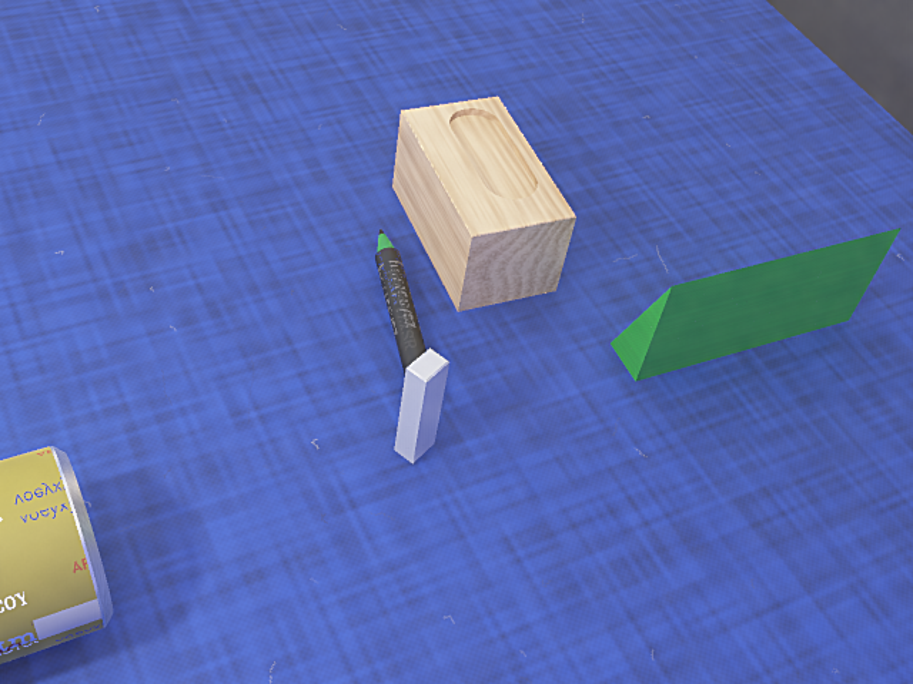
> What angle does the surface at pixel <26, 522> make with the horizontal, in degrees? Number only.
17
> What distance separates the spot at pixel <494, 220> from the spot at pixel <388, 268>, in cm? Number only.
6.5
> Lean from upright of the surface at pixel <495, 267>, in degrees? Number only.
0
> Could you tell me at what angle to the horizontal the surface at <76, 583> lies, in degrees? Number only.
58
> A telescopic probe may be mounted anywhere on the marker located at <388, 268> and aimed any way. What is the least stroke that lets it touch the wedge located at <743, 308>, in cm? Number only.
10.0
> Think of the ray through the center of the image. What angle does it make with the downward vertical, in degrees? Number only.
42
